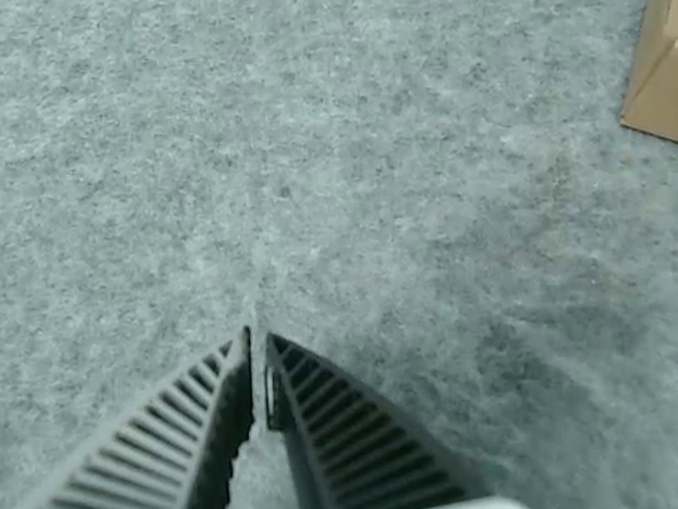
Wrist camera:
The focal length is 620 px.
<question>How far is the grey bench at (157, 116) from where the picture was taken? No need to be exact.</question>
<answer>21 centimetres, roughly.</answer>
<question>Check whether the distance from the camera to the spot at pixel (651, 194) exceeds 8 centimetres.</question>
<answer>yes</answer>
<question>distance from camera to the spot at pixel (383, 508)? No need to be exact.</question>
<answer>Maybe 8 centimetres.</answer>
